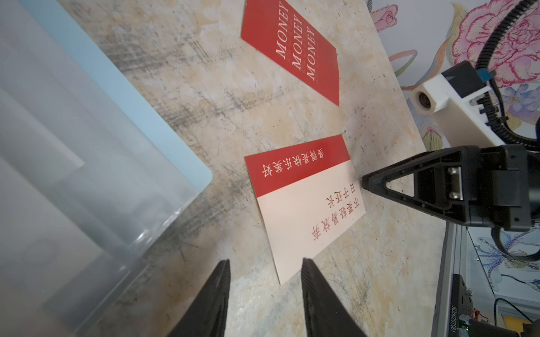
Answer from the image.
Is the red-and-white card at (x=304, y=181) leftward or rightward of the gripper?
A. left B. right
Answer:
B.
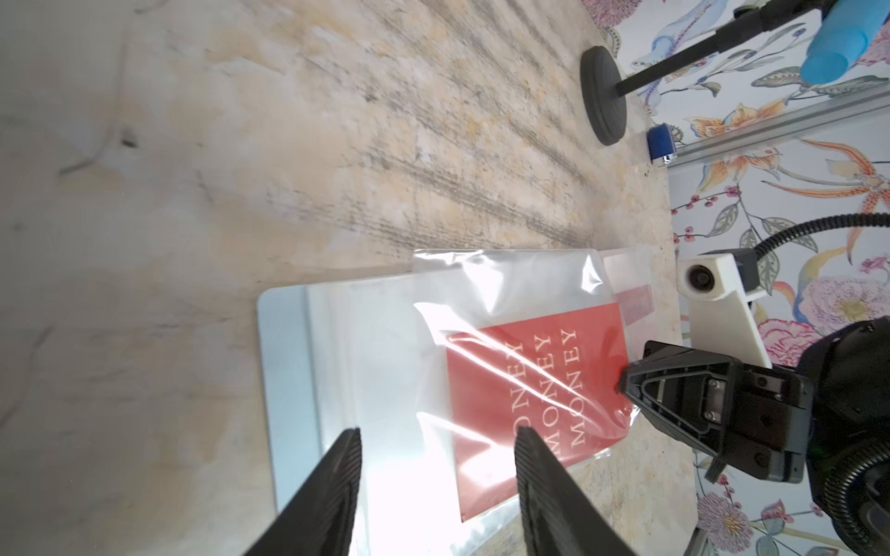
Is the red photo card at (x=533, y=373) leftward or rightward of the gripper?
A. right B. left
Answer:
A.
